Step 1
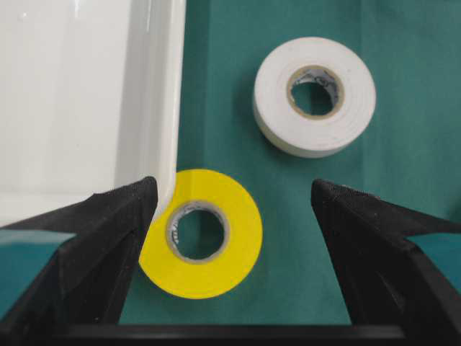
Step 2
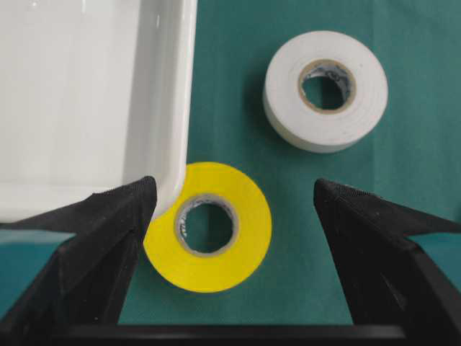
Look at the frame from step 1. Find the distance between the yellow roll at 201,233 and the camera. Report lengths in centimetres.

roughly 28.0 centimetres

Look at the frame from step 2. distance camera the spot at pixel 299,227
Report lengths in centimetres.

roughly 28.0 centimetres

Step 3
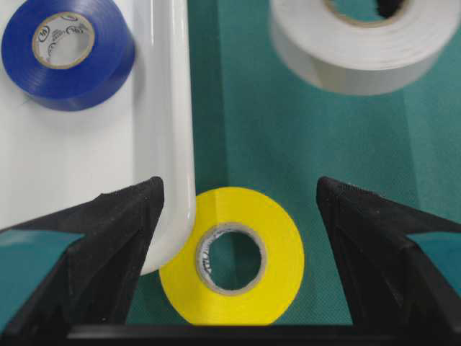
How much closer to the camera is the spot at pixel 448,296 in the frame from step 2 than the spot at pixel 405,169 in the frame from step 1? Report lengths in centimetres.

20.8 centimetres

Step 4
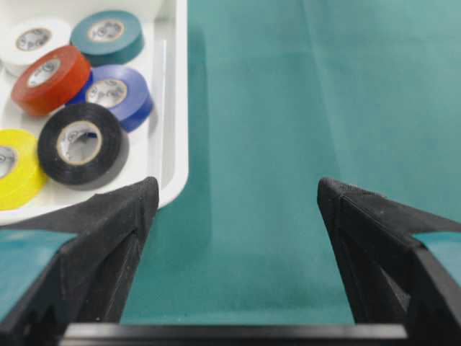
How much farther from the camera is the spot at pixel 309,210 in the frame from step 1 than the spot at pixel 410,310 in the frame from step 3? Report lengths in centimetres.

19.4 centimetres

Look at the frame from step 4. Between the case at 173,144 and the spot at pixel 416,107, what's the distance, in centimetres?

roughly 21.8 centimetres

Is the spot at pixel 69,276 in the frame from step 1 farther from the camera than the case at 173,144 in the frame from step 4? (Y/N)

N

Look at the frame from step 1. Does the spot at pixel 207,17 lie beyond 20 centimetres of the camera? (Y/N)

Y

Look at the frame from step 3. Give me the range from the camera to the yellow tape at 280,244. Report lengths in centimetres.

roughly 23.1 centimetres

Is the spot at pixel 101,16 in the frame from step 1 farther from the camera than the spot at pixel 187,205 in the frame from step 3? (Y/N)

Y

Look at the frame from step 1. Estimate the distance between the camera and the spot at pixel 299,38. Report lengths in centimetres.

roughly 29.4 centimetres

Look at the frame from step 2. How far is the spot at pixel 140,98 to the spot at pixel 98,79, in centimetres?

roughly 3.0 centimetres

